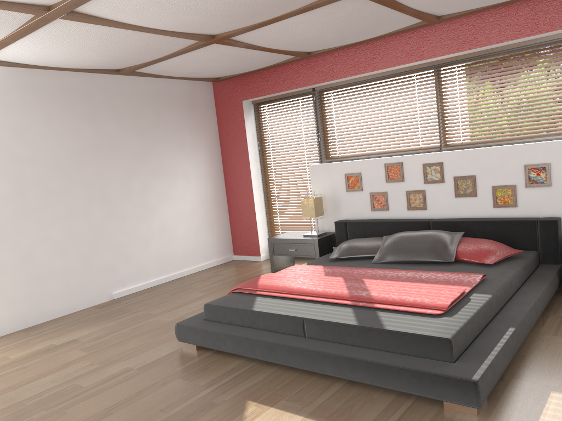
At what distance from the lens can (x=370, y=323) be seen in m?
2.81

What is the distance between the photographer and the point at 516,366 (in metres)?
2.74

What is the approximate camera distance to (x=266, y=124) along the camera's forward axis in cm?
626

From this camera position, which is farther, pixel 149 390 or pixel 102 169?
pixel 102 169

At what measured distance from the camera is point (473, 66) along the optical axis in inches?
184

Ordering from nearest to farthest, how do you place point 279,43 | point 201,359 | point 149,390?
point 149,390, point 201,359, point 279,43

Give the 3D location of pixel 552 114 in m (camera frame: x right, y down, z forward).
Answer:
(2.38, -0.84, 4.27)

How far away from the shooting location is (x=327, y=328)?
9.59ft

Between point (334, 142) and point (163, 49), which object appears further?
point (334, 142)

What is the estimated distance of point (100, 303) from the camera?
16.9 feet

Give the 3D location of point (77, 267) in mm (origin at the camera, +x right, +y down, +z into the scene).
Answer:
(-2088, 582, 4983)

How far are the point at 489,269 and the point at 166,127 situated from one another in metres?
3.98

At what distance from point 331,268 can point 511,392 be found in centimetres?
184

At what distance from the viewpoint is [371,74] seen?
5228 millimetres

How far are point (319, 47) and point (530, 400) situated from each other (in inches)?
142

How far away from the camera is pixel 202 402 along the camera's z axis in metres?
2.74

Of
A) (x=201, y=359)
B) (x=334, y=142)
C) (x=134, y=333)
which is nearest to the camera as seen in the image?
(x=201, y=359)

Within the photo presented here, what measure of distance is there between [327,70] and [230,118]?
159 centimetres

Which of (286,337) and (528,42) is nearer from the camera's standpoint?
(286,337)

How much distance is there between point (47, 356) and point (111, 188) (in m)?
2.06

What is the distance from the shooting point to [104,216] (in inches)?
206

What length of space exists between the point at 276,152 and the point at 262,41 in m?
2.07

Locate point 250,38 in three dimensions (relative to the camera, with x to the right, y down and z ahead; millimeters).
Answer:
(-263, -1491, 4205)
